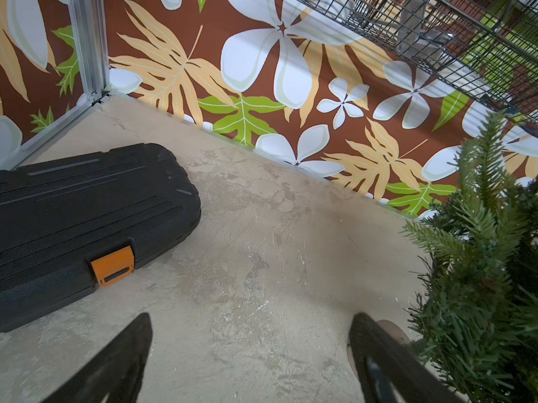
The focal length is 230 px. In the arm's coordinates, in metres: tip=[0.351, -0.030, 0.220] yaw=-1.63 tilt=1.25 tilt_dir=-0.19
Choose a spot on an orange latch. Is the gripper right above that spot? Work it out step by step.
Orange latch: pixel (113, 264)
Where the gripper would land: (180, 385)
Offset right in the image ≈ -0.094 m
Offset up in the image ≈ 0.086 m
Image right, in the arm's axes = (cos(yaw), sin(yaw)) = (cos(-1.63), sin(-1.63)) = (-0.059, -0.998)
Image up, in the arm's axes = (-sin(yaw), cos(yaw)) = (0.998, -0.059)
Move = offset right × image right + offset up × image up = -0.094 × (-0.059, -0.998) + 0.086 × (0.998, -0.059) = (0.091, 0.089) m
New position = tip + move = (0.351, -0.030) + (0.091, 0.089) = (0.442, 0.059) m
Length of the move = √(0.091² + 0.089²) = 0.127 m
Lined up (within 0.02 m)? 0.127 ≥ 0.02, so no
